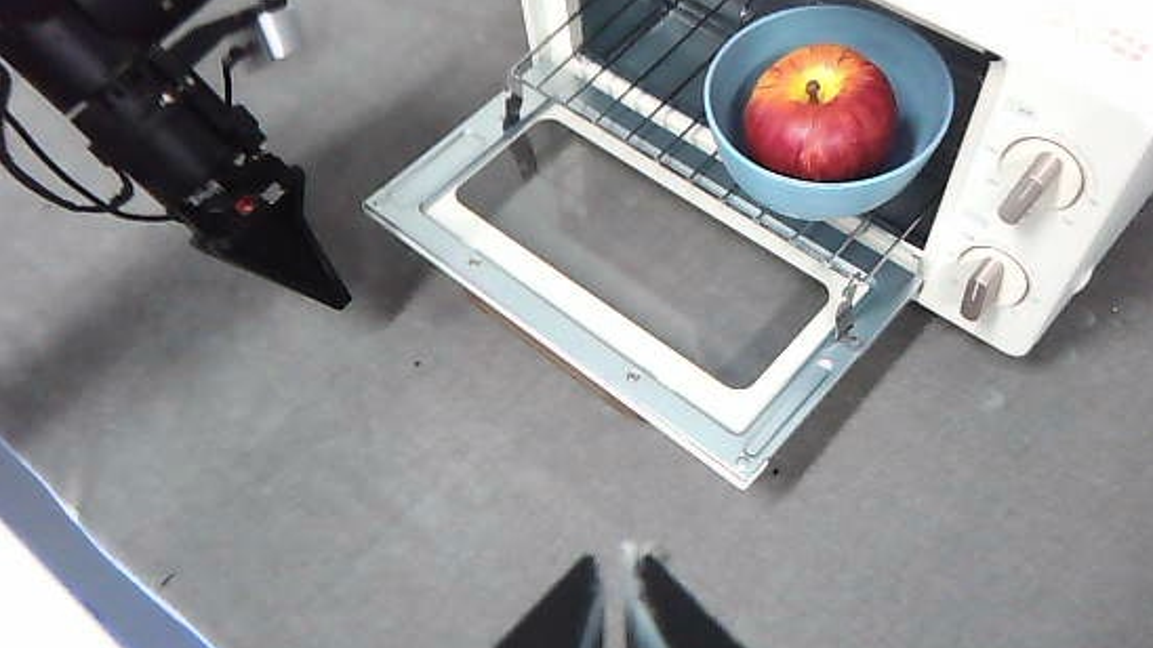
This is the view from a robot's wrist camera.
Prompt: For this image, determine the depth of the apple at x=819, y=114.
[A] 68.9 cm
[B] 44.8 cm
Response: [B] 44.8 cm

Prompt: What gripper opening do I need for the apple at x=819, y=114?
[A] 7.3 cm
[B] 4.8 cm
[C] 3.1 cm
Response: [A] 7.3 cm

